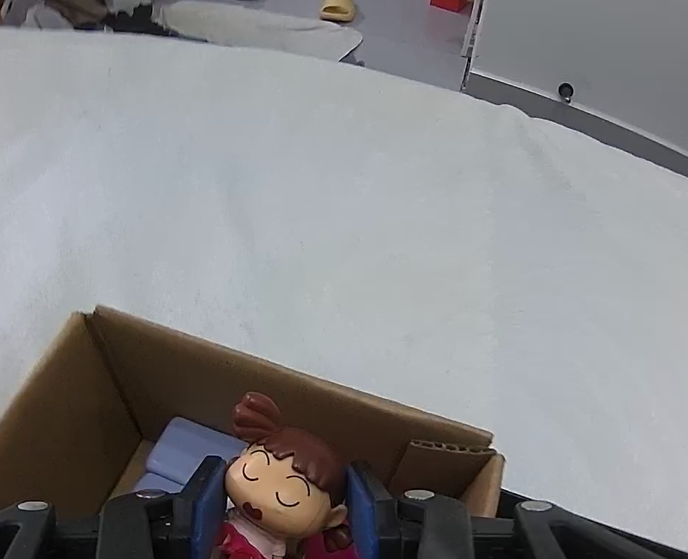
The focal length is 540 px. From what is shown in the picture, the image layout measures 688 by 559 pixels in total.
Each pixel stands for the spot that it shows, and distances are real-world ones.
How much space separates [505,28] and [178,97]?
45.21 inches

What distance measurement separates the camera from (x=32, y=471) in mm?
159

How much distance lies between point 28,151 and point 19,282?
15.8 centimetres

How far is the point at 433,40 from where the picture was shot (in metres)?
1.64

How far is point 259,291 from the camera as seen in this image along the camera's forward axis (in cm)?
32.4

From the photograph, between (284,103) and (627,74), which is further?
(627,74)

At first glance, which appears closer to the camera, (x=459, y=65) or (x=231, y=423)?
(x=231, y=423)

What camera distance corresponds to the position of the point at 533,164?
44.5 cm

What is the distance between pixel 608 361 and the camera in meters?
0.32

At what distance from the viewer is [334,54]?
1.46 m

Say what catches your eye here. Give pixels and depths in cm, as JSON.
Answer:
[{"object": "cardboard box", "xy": [38, 428], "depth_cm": 16.2}, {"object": "girl figurine", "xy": [283, 490], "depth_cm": 12.1}]

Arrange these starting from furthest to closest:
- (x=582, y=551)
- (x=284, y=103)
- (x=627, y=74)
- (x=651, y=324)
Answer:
(x=627, y=74) → (x=284, y=103) → (x=651, y=324) → (x=582, y=551)

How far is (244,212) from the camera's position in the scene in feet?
1.21

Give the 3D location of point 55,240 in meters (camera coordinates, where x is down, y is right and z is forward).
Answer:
(-0.031, -0.197, 0.337)

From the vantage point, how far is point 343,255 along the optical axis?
1.152ft

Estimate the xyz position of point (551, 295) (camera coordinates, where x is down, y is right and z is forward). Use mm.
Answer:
(8, 140, 349)

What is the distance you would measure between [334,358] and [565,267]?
184mm

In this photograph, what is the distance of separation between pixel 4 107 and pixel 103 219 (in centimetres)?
23.5
